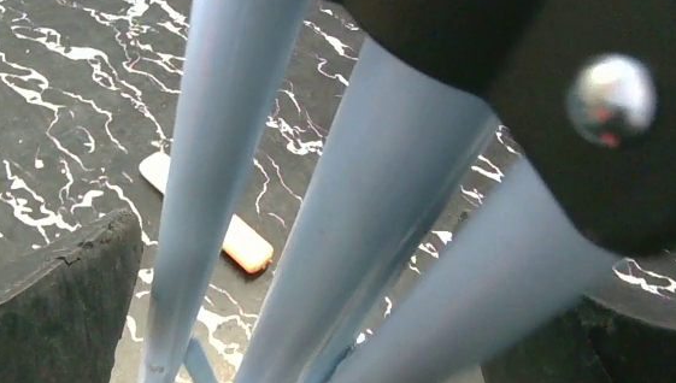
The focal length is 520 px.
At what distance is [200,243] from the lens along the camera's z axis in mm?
98

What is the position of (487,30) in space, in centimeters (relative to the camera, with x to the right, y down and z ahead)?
(1.4, -1.5, 4.8)

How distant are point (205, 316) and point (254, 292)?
3.6 centimetres

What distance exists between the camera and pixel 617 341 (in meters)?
0.076

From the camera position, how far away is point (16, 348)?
8.3cm

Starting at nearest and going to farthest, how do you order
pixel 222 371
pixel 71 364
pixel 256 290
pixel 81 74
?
1. pixel 71 364
2. pixel 222 371
3. pixel 256 290
4. pixel 81 74

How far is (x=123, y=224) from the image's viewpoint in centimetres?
13.4

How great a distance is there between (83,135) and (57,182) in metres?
0.046

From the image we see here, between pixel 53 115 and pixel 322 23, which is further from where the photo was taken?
pixel 322 23

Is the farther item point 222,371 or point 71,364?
point 222,371

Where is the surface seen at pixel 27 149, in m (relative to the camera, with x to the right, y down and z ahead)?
(-0.228, -0.030, 0.364)

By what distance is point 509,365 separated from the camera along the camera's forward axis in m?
0.116

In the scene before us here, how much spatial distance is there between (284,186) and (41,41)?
9.82 inches

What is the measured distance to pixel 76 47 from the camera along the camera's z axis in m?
0.431

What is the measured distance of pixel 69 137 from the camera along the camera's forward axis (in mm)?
379

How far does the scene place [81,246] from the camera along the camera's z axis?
0.109 m

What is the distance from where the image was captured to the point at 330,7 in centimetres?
55.7

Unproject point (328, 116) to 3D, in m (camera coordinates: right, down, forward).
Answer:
(-0.009, -0.067, 0.463)

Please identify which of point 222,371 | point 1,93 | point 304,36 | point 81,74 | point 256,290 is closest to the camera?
point 222,371

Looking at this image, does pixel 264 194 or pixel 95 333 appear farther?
pixel 264 194

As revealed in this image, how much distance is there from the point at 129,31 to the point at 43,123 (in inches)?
5.06

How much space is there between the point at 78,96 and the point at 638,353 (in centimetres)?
42.5
